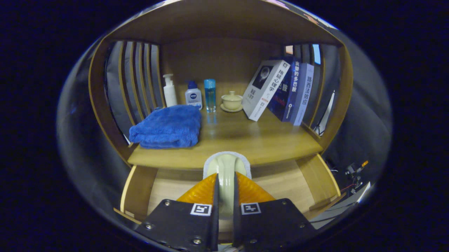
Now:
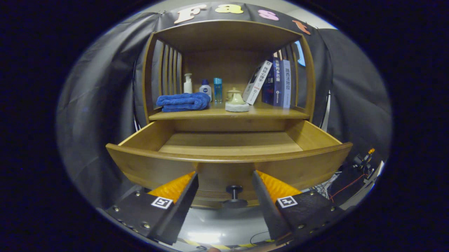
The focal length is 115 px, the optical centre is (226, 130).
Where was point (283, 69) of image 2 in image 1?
[305, 76]
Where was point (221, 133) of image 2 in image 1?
hidden
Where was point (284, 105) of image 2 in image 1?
[295, 122]
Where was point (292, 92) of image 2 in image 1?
[308, 108]
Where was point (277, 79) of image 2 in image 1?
[293, 89]
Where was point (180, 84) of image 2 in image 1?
[159, 86]
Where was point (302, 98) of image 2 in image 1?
hidden
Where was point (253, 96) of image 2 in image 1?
[258, 111]
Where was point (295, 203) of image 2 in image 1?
on the gripper
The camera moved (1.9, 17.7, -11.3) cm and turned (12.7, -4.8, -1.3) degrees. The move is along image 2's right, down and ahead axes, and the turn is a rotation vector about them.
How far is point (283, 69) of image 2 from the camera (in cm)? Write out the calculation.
Match in image 1: (305, 76)
Lens distortion: too large to triangulate
Depth ≈ 37.1 cm
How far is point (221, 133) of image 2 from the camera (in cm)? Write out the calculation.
Match in image 1: hidden, so can't triangulate
Depth ≈ 46.1 cm
